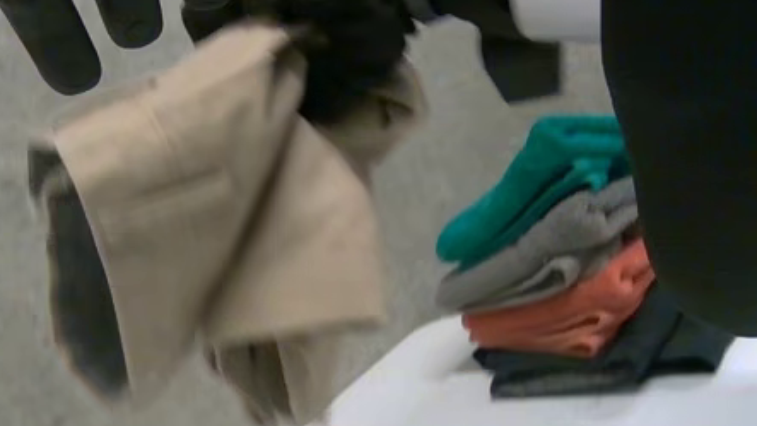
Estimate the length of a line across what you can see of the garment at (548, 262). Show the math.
True size ≈ 5.7 cm
Endpoints: (529, 232), (564, 288)
Apparent size = √((564 - 529)² + (288 - 232)²) = 66 px
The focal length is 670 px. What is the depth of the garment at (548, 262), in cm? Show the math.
Depth = focal length · true size / apparent size = 670 · 5.7 / 66 = 57.9 cm
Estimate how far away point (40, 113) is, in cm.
70.7
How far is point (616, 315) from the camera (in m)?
0.56
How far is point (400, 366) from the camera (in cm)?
87.0
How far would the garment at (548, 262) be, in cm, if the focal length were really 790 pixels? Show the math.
Depth = focal length · true size / apparent size = 790 · 5.7 / 66 = 68.2 cm
